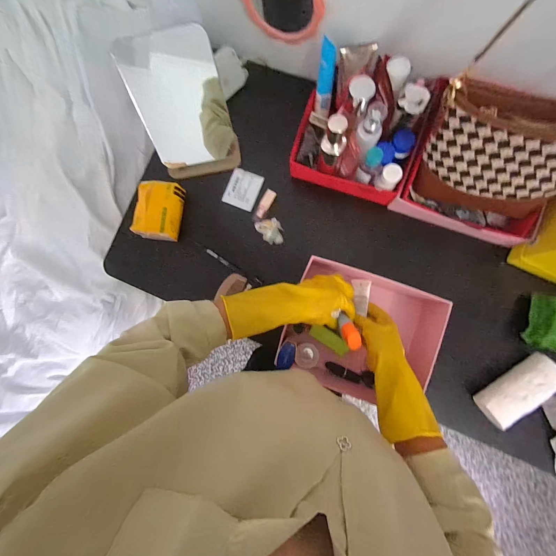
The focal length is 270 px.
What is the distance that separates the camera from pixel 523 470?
3.794ft

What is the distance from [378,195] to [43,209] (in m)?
0.883

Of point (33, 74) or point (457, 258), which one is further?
point (33, 74)

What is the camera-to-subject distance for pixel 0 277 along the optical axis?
840 mm

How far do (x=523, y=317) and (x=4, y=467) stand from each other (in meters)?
0.762

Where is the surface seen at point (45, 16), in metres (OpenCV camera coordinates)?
(-0.529, -0.596, 0.611)

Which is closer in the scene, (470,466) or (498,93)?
(498,93)

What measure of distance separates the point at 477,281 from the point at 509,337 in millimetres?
123

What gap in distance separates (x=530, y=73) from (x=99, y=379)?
706 mm

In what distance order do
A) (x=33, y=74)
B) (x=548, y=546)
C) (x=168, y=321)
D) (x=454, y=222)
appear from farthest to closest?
(x=548, y=546)
(x=33, y=74)
(x=454, y=222)
(x=168, y=321)

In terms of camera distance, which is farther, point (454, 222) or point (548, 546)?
point (548, 546)

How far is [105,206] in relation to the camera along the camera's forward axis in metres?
0.707

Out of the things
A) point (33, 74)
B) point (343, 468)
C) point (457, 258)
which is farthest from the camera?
point (33, 74)

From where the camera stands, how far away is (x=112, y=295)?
2.627ft

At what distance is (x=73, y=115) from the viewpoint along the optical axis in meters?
0.688

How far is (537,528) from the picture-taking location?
3.729ft

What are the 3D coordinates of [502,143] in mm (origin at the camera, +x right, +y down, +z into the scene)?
(323, -193, 386)

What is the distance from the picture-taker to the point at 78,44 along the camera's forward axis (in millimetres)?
615

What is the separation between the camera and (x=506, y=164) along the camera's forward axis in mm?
403

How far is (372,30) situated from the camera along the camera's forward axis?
456mm

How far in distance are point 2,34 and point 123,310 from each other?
772 millimetres

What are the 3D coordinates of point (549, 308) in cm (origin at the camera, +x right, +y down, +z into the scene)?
(50.1, 5.6, 49.4)

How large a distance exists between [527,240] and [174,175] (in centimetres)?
74.7
